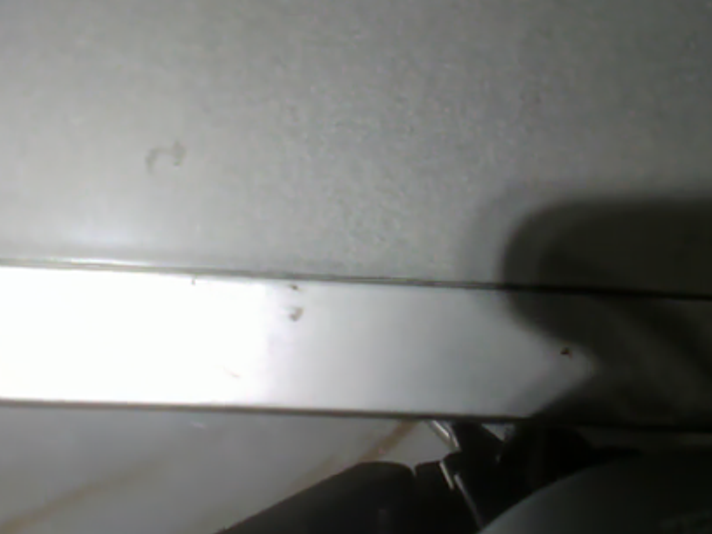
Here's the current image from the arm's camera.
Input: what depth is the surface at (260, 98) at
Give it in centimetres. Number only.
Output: 13.5
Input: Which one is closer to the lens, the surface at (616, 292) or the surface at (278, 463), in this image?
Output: surface at (616, 292)
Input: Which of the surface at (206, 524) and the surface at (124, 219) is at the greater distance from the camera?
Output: surface at (206, 524)
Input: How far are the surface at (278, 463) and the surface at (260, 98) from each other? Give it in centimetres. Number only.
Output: 29.6
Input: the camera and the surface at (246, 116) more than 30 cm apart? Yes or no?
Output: no
